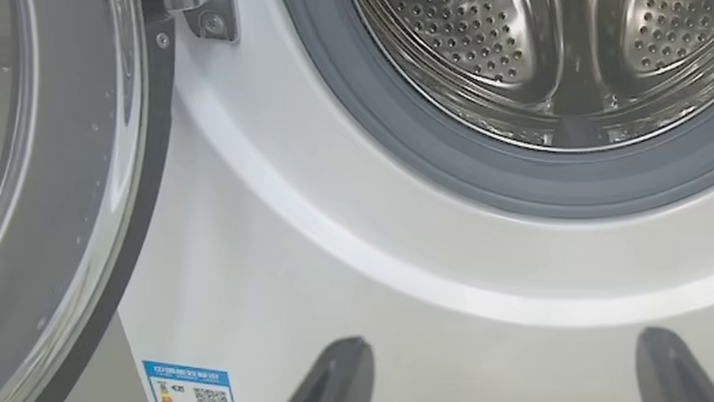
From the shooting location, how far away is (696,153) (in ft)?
1.19

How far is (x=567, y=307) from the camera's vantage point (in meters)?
0.44

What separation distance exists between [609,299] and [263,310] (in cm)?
23.5

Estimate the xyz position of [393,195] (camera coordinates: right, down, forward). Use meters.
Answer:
(0.023, -0.003, 0.427)

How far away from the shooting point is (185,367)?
533mm

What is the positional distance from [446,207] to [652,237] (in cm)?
13.3

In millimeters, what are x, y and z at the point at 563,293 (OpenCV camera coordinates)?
(137, 63, 436)

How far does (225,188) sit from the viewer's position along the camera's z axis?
431 millimetres

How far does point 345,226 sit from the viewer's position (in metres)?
0.44

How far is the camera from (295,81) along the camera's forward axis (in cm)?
39.7

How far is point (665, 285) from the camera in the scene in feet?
1.35

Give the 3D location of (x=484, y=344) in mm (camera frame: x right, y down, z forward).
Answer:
(87, 100, 458)

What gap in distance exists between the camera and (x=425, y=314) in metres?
0.45

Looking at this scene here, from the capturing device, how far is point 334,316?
0.47 meters

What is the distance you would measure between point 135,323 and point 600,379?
33.1 centimetres

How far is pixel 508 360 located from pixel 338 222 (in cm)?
15.3

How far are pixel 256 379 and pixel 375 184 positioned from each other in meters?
0.19
